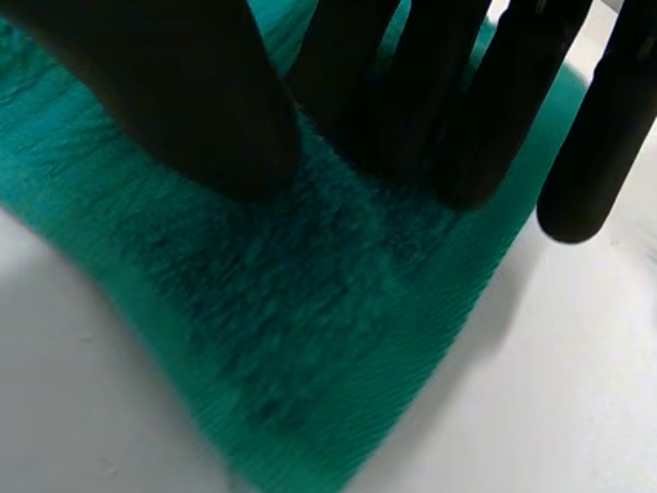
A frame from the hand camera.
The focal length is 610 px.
Operator: Does the camera see the desk at (79, 479) at a greater distance than the green towel at (294, 325)? (yes/no)
Robot: no
Operator: Quick check: how far is pixel (517, 332) from the desk at (79, 479), in centimeters?
Robot: about 10.8 centimetres
Operator: Is pixel (80, 273) more distant from the camera than 8 centimetres? (yes/no)
Robot: yes
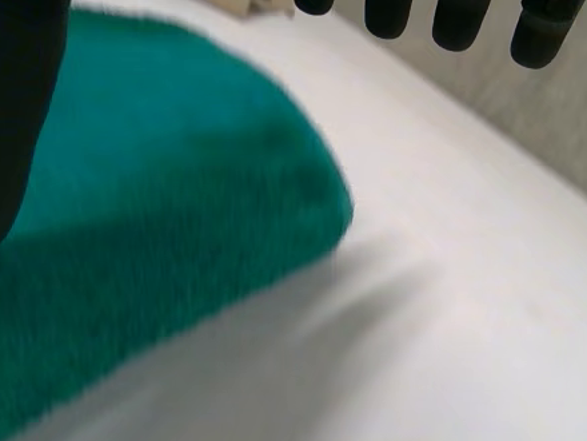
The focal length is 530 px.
Operator: Does the camera see pixel (243, 308) at a greater distance than pixel (555, 142)? (yes/no)
Robot: no
Operator: Quick check: how far is pixel (555, 142) from pixel (423, 294), in centimeters?
Robot: about 43.3 centimetres
Operator: Is pixel (511, 26) more distant from the camera than 40 centimetres? (yes/no)
Robot: yes
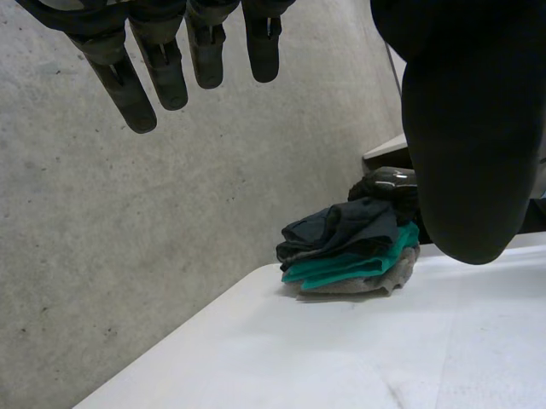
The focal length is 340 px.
Operator: Does the camera see pixel (297, 31) at a greater distance than pixel (113, 198)? (yes/no)
Robot: yes
Operator: Quick check: how far is the teal fleecy towel at (341, 269) from pixel (98, 330), in centimeters?
Robot: about 44.9 centimetres
Operator: Is the teal fleecy towel at (341, 269) more distant from the camera than 100 centimetres? (yes/no)
Robot: no
